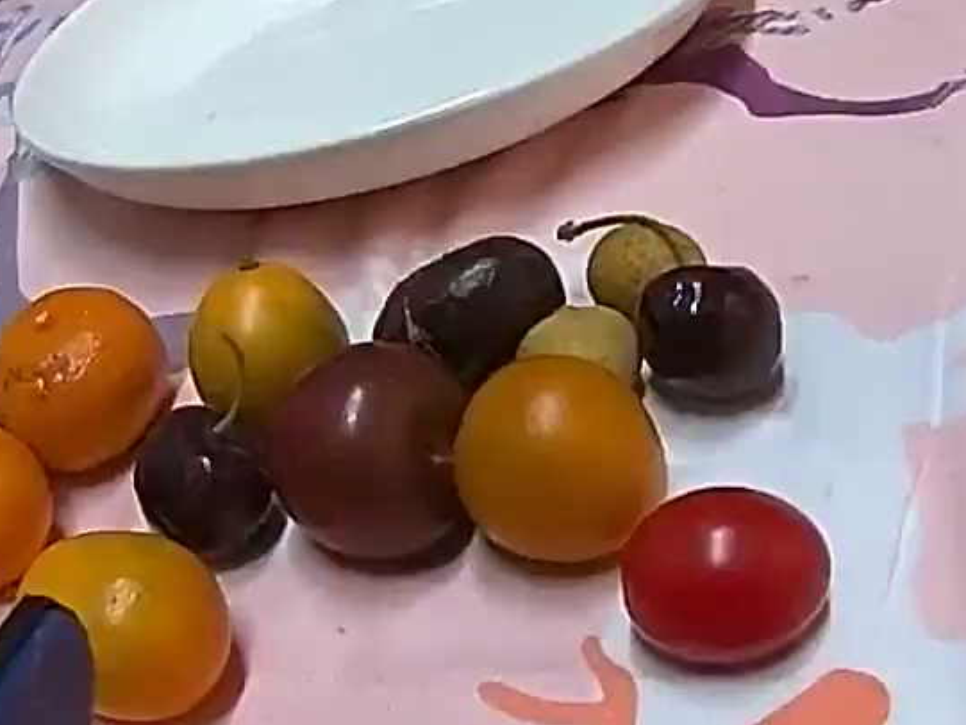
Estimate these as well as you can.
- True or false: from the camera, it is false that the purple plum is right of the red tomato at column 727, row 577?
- true
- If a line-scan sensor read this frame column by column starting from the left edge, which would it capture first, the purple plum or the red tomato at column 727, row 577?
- the purple plum
